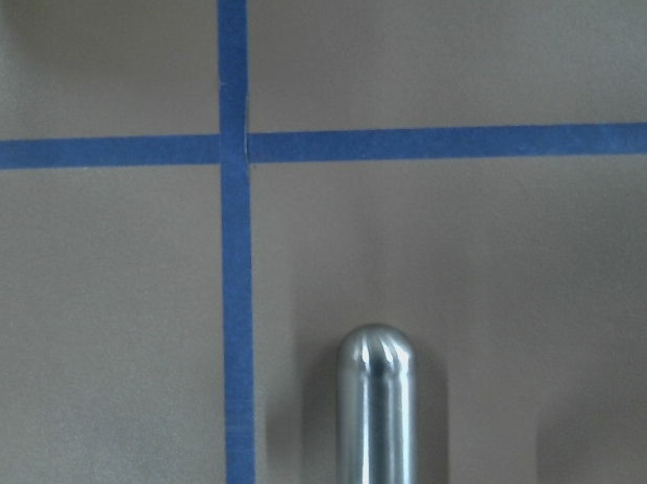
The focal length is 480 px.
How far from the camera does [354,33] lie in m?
0.157

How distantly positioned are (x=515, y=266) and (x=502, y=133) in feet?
0.140

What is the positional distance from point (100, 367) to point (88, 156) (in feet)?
0.236

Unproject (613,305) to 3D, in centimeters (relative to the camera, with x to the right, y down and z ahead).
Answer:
(9.1, 2.0, 15.2)

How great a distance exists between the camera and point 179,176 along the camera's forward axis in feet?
0.532

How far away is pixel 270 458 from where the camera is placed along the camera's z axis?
0.528 feet

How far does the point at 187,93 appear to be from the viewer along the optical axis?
162 millimetres

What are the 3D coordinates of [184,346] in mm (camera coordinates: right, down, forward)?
(-46, 35, 163)

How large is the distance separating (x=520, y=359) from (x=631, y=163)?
2.79 inches

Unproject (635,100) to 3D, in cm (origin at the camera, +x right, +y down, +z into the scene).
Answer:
(9.7, -4.4, 15.1)

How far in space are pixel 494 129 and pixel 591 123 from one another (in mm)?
30

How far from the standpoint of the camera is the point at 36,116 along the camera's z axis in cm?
16.6

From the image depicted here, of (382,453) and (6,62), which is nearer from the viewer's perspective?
(382,453)

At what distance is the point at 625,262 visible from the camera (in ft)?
0.497

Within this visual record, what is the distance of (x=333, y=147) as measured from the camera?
158mm

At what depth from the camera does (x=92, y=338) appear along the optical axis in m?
0.165

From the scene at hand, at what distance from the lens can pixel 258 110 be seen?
0.160 m

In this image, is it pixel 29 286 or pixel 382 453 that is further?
pixel 29 286

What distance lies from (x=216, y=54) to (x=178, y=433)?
0.418 feet

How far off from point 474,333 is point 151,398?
0.359 feet
